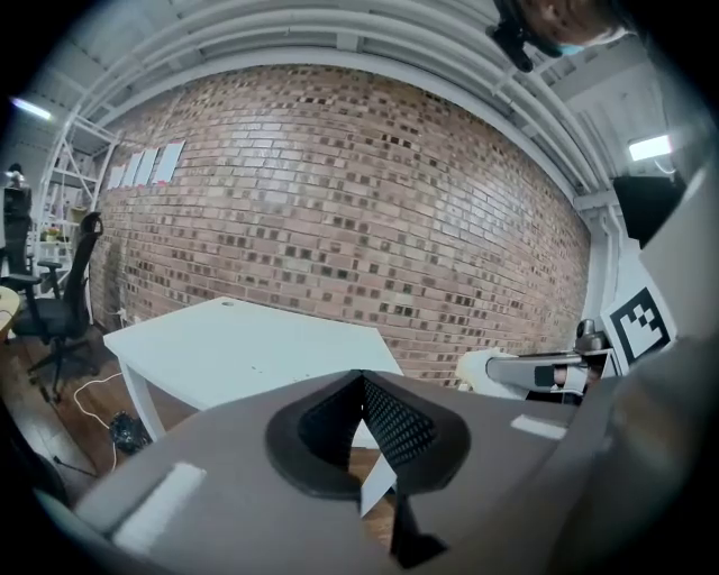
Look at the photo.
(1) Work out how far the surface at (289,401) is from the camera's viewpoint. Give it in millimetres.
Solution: 66
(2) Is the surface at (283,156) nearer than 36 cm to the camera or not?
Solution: no
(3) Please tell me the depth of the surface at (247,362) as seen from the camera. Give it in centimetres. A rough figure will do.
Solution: 34
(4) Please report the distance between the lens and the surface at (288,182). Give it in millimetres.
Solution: 709
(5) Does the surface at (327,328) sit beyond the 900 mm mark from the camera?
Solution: no
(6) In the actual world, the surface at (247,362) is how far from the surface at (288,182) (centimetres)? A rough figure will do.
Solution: 78
